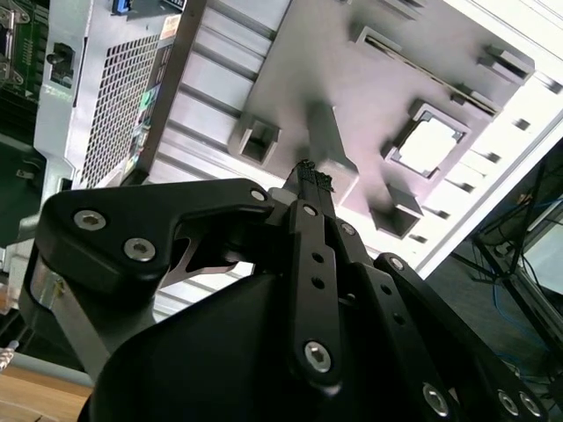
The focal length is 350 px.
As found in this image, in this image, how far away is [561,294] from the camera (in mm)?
1467

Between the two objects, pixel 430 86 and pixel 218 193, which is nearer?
pixel 218 193

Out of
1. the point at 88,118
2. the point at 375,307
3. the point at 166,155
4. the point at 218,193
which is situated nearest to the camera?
the point at 375,307

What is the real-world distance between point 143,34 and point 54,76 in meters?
0.08

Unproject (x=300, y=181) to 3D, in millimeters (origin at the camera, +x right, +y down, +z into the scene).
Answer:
(9, -12, 154)

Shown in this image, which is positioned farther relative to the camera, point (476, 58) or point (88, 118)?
point (476, 58)

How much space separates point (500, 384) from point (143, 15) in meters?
0.25

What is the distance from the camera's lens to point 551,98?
1.072 feet

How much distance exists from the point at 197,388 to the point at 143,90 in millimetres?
273

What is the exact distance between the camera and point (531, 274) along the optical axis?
108.2 centimetres

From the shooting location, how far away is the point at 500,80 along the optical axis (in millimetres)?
313

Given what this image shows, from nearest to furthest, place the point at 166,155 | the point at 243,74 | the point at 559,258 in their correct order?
the point at 243,74 → the point at 166,155 → the point at 559,258

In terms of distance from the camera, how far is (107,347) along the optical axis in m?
0.06

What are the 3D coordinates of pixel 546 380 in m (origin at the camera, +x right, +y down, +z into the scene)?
(1.445, 0.927, 1.871)

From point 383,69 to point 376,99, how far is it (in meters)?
0.03

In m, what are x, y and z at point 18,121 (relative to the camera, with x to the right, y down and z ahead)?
(-0.253, -0.085, 0.334)

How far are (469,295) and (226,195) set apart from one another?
174.6cm

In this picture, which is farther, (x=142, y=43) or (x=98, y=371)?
(x=142, y=43)

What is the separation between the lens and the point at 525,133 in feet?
1.13

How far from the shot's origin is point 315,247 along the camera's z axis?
98 millimetres

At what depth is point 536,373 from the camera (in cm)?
184.4

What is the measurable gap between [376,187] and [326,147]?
0.520 feet

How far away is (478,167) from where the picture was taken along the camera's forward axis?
367mm
